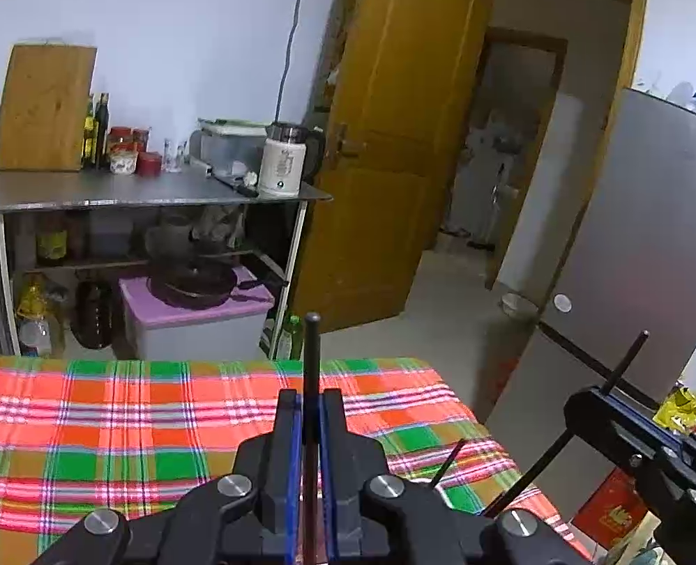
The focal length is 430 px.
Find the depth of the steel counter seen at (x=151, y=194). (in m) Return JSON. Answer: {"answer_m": 1.167}
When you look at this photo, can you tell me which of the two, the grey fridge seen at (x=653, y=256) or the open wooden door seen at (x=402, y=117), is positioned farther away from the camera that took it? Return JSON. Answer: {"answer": "open wooden door"}
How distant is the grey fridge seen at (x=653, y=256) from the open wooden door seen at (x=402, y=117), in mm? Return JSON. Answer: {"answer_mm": 1173}
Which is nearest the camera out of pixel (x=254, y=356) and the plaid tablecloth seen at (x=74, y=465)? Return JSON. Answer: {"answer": "plaid tablecloth seen at (x=74, y=465)"}
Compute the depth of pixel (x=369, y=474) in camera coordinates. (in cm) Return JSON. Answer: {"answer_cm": 8.4}
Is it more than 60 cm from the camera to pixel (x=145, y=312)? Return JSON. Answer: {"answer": true}
